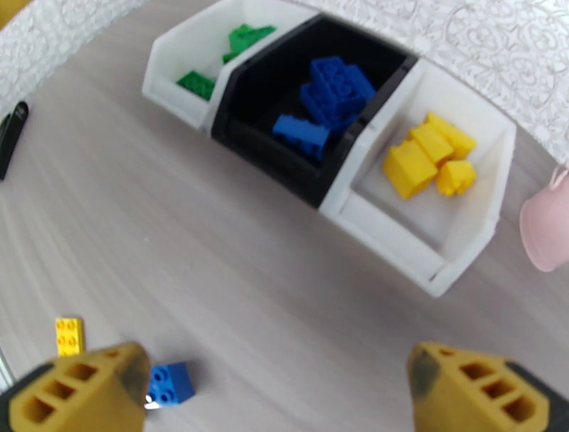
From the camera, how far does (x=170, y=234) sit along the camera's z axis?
0.26 meters

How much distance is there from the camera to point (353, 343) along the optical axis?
219 mm

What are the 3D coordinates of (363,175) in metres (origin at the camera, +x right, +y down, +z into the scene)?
(0.075, -0.040, 0.265)

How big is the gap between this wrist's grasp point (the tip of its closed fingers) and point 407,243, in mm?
149

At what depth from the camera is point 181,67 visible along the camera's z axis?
1.006ft

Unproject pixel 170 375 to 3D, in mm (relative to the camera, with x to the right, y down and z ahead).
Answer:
(-79, 112, 179)

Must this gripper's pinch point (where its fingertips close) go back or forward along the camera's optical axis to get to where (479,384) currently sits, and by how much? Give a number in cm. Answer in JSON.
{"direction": "back", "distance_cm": 3.4}

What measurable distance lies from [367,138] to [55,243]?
329 millimetres

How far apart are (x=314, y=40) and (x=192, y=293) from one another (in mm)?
282

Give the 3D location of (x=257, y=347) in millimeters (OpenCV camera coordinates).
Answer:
(-20, 102, 220)

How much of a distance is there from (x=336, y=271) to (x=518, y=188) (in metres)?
0.26

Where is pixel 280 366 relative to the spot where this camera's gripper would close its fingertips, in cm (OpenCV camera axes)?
(-0.3, 6.7, 12.4)

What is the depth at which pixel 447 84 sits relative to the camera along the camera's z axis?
229 millimetres

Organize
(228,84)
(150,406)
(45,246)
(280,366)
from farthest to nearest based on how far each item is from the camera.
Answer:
1. (45,246)
2. (228,84)
3. (280,366)
4. (150,406)

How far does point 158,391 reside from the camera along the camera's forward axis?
0.564ft

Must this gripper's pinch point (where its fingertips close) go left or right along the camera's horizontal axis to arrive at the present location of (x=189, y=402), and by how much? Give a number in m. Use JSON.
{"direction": "left", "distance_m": 0.079}

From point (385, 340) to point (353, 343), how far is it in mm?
28

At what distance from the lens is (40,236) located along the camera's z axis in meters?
0.26

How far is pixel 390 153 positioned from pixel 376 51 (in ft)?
0.37

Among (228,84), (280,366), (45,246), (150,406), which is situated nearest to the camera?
(150,406)

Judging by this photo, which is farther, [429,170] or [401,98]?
[429,170]

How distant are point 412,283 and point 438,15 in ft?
1.24

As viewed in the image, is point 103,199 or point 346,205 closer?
point 346,205

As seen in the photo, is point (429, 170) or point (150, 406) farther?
point (429, 170)

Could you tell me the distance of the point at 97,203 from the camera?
27.3cm

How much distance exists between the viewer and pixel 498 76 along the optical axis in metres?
0.31

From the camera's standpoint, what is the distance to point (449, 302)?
0.743 ft
